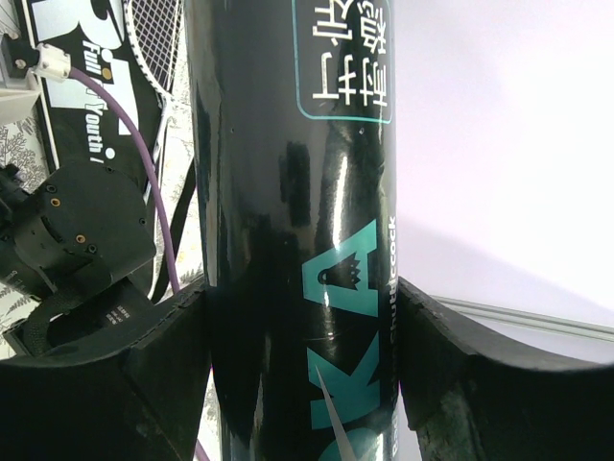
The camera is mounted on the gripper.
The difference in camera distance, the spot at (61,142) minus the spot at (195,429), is 10 in.
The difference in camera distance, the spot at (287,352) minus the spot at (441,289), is -37 in.
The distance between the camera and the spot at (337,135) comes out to 4 in.
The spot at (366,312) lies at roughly 4 in from the camera.
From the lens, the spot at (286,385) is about 4 in away.
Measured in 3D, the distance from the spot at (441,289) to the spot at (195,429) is 40 in.
